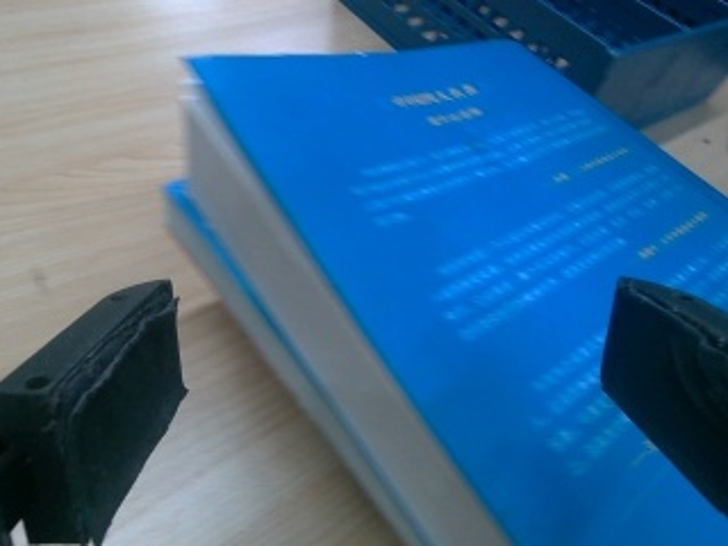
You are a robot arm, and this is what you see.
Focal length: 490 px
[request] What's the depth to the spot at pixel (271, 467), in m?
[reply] 0.193 metres.
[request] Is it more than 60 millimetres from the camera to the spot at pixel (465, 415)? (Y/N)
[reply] Y
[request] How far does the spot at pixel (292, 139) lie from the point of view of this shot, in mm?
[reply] It's 148 millimetres away.
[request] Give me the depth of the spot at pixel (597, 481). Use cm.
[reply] The depth is 11.1 centimetres.
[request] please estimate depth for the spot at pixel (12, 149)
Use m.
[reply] Estimated at 0.255 metres.
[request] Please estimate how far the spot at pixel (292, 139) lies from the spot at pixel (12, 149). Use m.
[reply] Around 0.203 metres, point to point.
